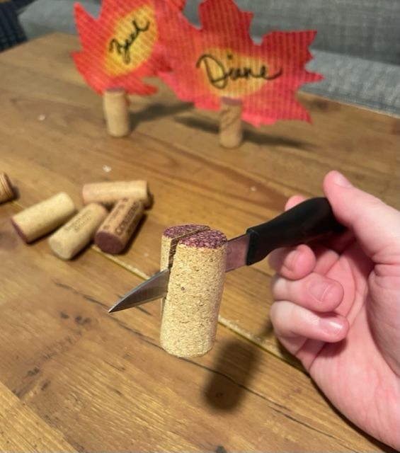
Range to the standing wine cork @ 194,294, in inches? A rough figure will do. 9 inches
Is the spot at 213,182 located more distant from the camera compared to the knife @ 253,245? yes
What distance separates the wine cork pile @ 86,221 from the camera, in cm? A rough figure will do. 34 centimetres
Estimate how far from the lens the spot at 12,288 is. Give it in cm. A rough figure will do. 31 centimetres
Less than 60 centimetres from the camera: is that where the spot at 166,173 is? yes
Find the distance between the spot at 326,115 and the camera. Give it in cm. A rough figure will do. 45 centimetres
